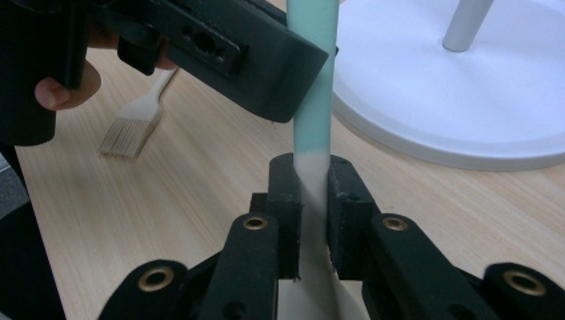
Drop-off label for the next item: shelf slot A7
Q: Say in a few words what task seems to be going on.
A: Passing a utensil between two grippers
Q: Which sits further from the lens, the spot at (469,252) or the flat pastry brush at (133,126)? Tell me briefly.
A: The flat pastry brush at (133,126).
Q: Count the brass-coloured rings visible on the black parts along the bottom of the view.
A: There are four brass-coloured rings.
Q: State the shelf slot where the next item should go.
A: The next item should go in shelf slot A7.
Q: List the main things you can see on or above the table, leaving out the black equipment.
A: There is a flat brush with a pale handle, a mint-green and white rod-like handle, and a round white base with a post.
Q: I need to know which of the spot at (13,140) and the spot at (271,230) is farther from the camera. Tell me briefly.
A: I'd go with the spot at (13,140).
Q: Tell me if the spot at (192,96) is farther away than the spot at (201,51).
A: Yes
